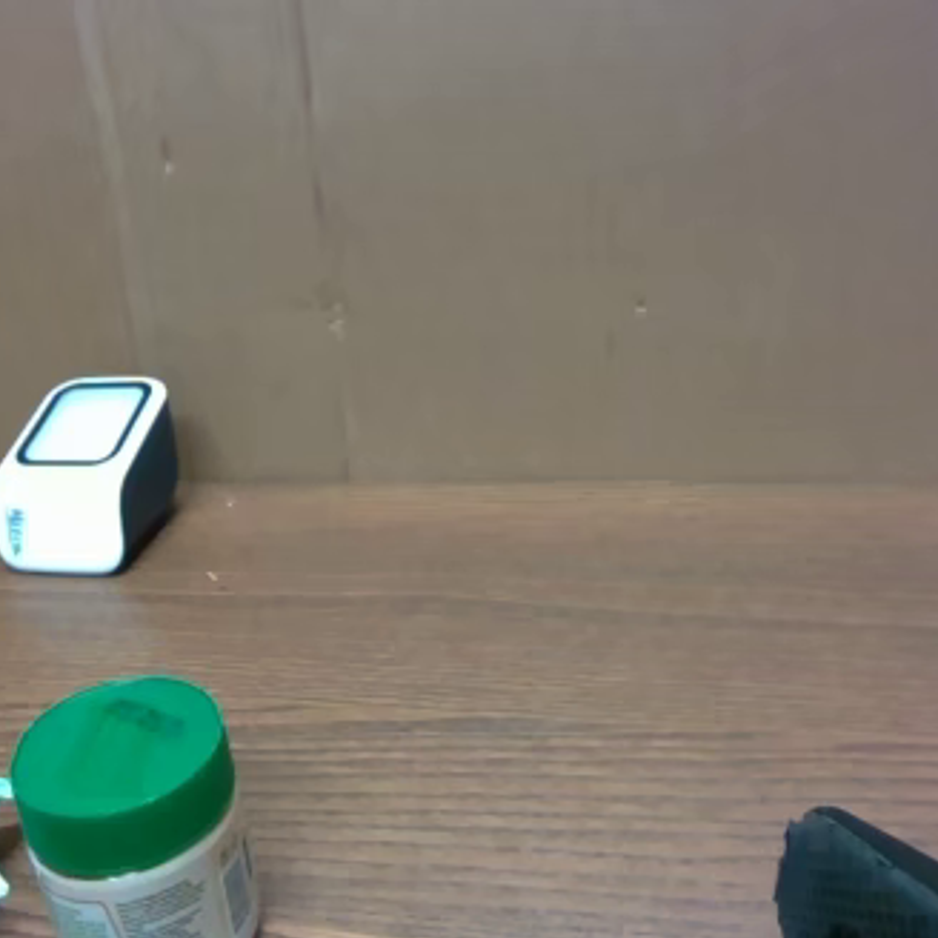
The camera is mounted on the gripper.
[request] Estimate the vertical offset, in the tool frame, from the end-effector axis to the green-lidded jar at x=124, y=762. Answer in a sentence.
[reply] Move the gripper 0.111 m down.
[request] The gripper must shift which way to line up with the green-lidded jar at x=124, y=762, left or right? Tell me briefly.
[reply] From what I can see, left.
